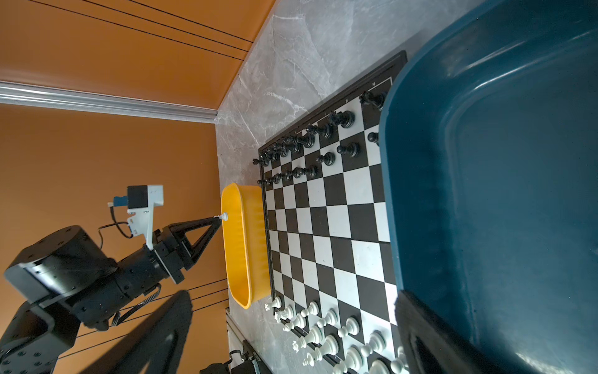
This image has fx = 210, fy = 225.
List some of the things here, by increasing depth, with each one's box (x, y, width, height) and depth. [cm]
black chess piece: [359, 91, 27, 20], 18.5 cm
black chess piece: [329, 111, 26, 17], 22.6 cm
black chess piece: [337, 143, 23, 14], 22.7 cm
black chess piece: [316, 152, 19, 14], 25.7 cm
black chess piece: [306, 122, 28, 17], 25.7 cm
chessboard: [254, 51, 152, 322], 27.0 cm
black chess piece: [292, 165, 26, 13], 28.6 cm
black chess piece: [285, 133, 30, 15], 28.6 cm
yellow plastic bin: [221, 183, 50, 126], 42.3 cm

